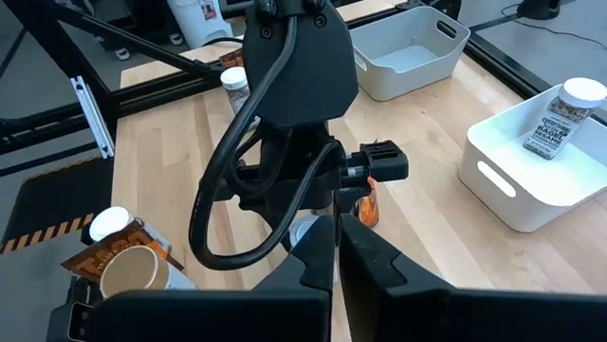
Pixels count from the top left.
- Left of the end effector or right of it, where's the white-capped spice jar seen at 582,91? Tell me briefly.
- Right, that's it.
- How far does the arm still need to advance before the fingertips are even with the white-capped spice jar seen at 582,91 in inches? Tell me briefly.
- About 11.5 inches along the axis.
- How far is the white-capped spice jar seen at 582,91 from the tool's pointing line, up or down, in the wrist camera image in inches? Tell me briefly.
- You need 0.7 inches up.
